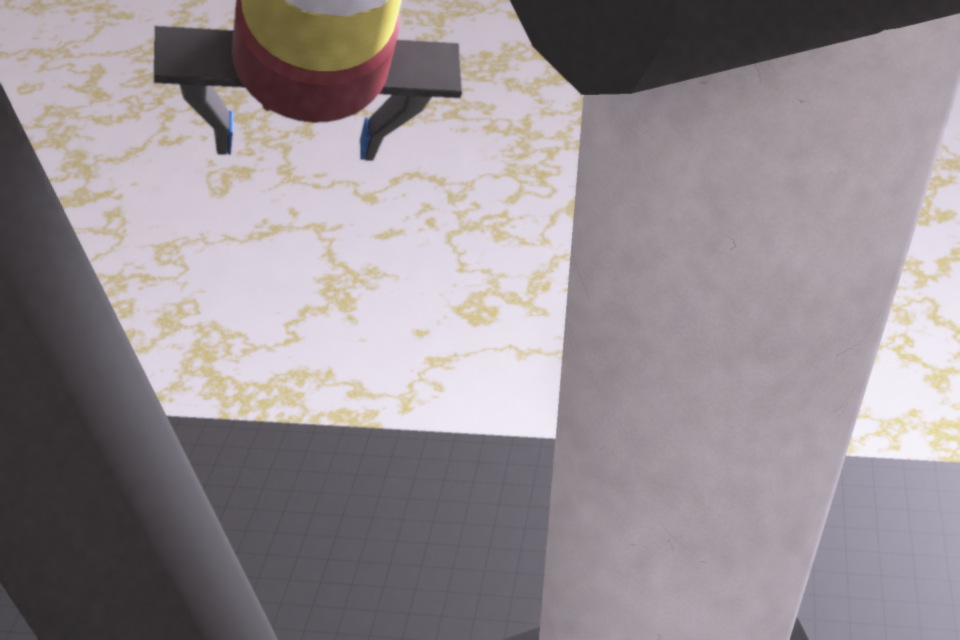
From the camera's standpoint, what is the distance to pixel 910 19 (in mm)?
211

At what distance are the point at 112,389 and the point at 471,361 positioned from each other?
6.661 feet

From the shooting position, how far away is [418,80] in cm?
60.8

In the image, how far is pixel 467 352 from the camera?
236.4 cm

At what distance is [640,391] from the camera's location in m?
0.275

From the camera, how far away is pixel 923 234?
8.403ft

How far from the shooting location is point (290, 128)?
3.004m

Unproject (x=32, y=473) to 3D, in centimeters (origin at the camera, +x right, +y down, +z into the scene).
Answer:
(-9.3, 3.2, 30.9)

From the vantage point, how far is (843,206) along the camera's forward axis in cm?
23.6

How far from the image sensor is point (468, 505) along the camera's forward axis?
741mm

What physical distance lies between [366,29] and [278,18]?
32mm

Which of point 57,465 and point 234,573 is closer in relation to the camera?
point 57,465

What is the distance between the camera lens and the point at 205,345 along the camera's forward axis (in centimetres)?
242.0

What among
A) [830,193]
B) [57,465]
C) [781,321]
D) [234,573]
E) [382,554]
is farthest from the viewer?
[382,554]

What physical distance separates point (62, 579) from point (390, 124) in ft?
1.139

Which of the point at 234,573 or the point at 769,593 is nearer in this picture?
the point at 769,593

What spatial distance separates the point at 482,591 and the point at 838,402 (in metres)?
0.434

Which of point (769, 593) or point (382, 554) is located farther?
point (382, 554)

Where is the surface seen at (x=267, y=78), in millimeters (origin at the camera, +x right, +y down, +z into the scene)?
(-81, -92, 567)

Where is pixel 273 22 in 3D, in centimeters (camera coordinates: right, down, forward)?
(-7.4, -10.7, 53.7)

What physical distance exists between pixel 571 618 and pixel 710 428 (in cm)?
8.9

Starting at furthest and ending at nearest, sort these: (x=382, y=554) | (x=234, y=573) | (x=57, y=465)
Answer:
(x=382, y=554) → (x=234, y=573) → (x=57, y=465)
